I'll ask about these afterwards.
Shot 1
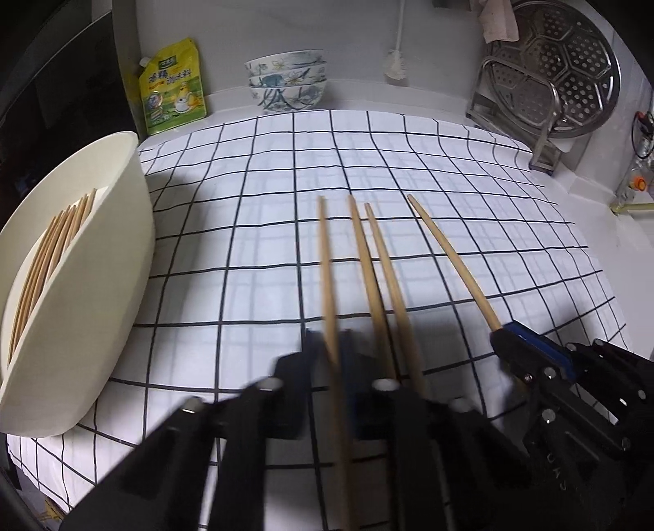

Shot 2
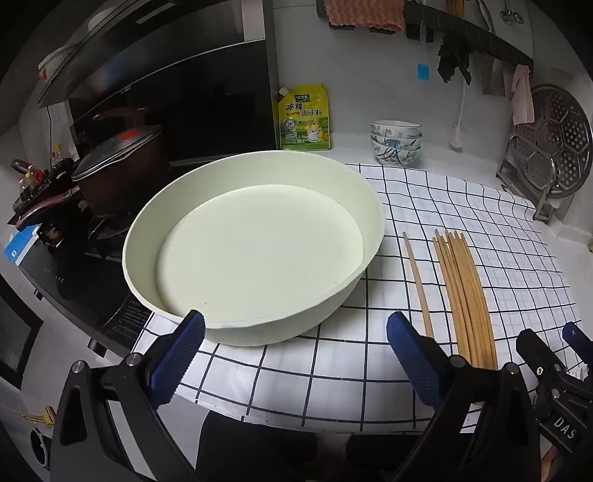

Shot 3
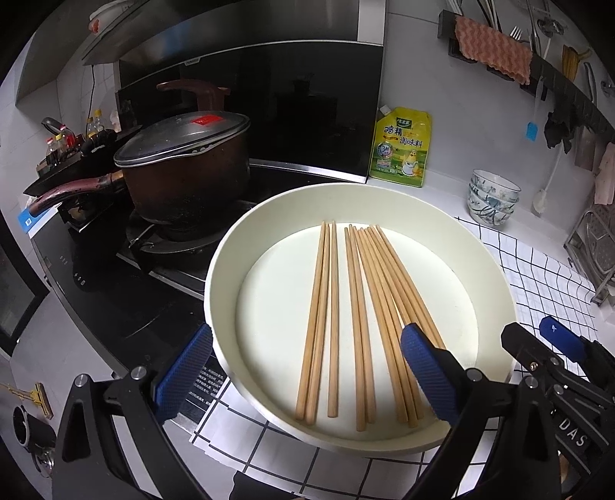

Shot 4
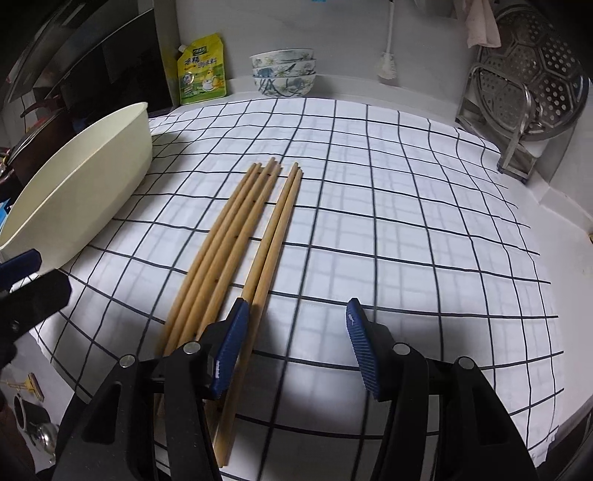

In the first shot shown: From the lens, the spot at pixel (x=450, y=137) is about 27.2 centimetres away.
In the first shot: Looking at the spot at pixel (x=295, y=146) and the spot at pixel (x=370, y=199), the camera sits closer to the spot at pixel (x=370, y=199).
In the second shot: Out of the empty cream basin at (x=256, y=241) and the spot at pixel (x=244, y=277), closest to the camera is the spot at pixel (x=244, y=277).
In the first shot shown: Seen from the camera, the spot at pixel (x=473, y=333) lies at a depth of 13.3 centimetres.
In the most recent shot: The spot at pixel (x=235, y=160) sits 23.1 centimetres from the camera.
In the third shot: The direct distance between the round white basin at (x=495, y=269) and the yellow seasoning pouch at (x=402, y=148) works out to 36.0 centimetres.
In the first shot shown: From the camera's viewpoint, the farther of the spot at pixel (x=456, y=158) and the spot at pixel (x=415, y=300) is the spot at pixel (x=456, y=158).
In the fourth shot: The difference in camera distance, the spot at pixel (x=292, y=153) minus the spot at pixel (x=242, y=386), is 13.0 centimetres.
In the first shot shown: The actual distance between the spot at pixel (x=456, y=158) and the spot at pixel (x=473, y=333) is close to 24.1 centimetres.
